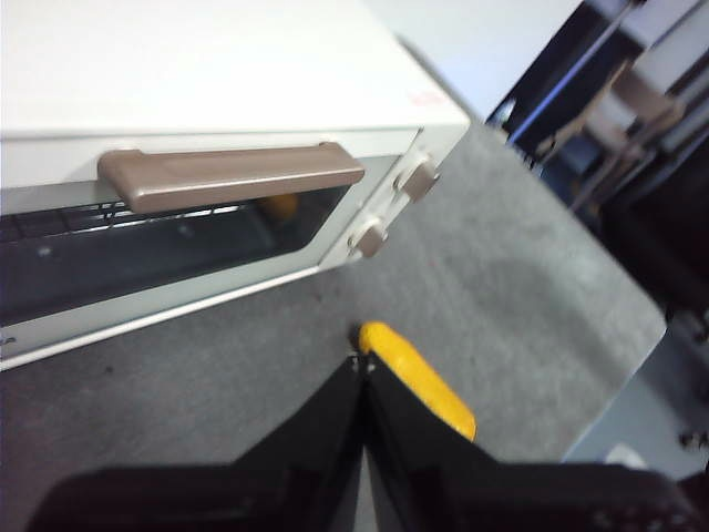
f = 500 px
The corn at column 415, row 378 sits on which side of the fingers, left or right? Right.
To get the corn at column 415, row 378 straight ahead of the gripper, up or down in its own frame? Down.
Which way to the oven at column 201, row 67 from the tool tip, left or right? Left.
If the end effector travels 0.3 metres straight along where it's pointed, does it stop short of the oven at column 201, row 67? Nope.
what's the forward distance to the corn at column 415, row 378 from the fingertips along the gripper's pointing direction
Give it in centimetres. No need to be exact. 27 centimetres.
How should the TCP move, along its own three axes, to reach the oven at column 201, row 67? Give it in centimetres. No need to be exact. Left: 8 centimetres, up: 8 centimetres and forward: 16 centimetres.
